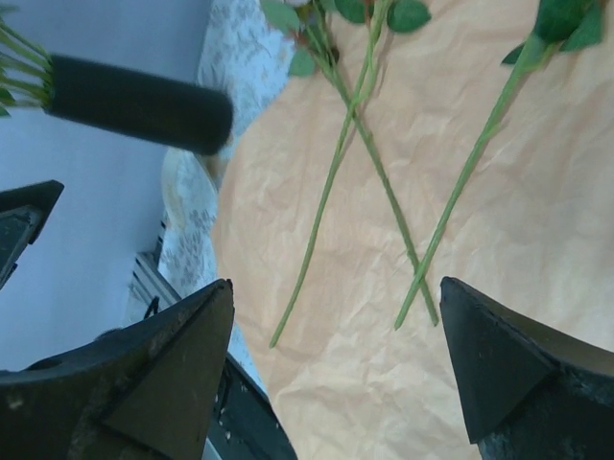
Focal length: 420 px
Q1. If I wanted my jaws lined up with the paper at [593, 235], how far would I slide sideways? Answer in a sentence.
A1. Compared with the fingertips, the paper sits off to the side by 0.153 m to the right.

Q2. How far should the end effector advance along its axis to be level with the paper? Answer in a sentence.
A2. Along where the gripper points, the separation between its tips and the paper is 0.076 m.

